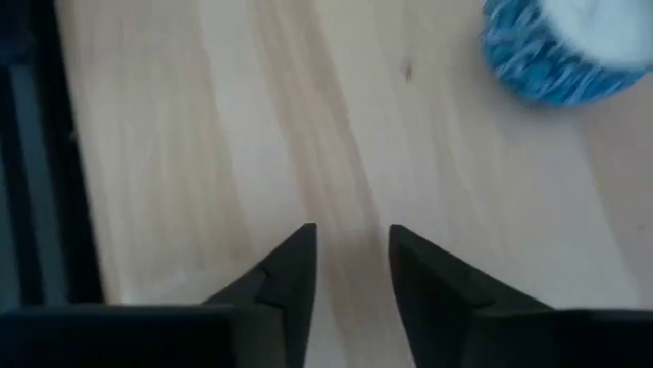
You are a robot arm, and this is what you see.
(1) You're trying to reach the blue-patterned candle tin @ (547, 73). Move left or right?
Solution: Right.
(2) The gripper needs to line up with the white filling @ (604, 27); what side-to-side move does that take in mm?
Solution: Right: 86 millimetres.
(3) In the wrist camera's image, what's the vertical gap between the blue-patterned candle tin @ (547, 73) and the gripper's pointing direction in mm?
Solution: Up: 51 millimetres.
(4) Camera-to-white filling @ (604, 27) range in mm?
Solution: 114 millimetres.
(5) From the tips of the fingers, how far forward along the approach axis is the blue-patterned candle tin @ (547, 73) in mm?
Solution: 24 millimetres.
(6) vertical gripper-frame offset to the white filling @ (604, 27) in mm?
Solution: Up: 66 millimetres.
